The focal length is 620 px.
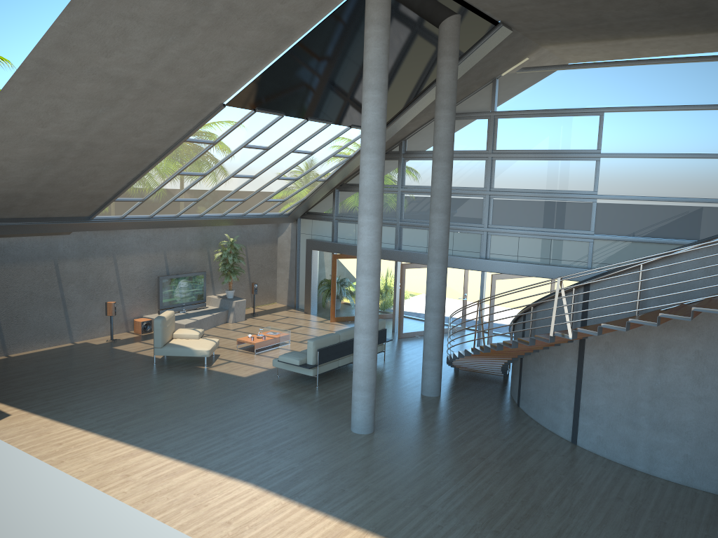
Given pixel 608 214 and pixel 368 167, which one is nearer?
pixel 368 167

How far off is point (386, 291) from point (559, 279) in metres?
10.5

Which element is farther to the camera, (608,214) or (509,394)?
(608,214)

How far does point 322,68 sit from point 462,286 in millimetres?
8211

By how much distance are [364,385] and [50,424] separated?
499cm

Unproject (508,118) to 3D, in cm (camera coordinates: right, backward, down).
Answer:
(349, -1451, -351)

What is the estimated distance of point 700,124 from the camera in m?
12.6

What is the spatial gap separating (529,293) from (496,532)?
8961mm

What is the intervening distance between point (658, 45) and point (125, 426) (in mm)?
12932

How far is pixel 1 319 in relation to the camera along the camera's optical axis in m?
13.3

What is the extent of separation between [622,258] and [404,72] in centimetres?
618

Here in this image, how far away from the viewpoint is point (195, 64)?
9441 millimetres

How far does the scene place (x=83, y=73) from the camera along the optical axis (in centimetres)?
862

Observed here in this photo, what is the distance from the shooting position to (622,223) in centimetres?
1346

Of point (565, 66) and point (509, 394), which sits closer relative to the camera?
point (509, 394)

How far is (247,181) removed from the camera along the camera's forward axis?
1485 centimetres

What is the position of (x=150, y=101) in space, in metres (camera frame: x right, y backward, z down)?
(-3.34, -9.94, -2.69)

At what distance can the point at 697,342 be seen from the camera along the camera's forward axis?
8.22m

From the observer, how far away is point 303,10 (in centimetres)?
914

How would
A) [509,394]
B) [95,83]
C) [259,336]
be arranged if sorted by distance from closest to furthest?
1. [95,83]
2. [509,394]
3. [259,336]

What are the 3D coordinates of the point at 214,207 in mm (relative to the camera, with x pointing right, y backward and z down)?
(-3655, -15773, -1556)

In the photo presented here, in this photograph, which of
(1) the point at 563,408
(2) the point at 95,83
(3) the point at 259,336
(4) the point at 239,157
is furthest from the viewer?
(3) the point at 259,336

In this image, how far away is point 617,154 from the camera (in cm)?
1331
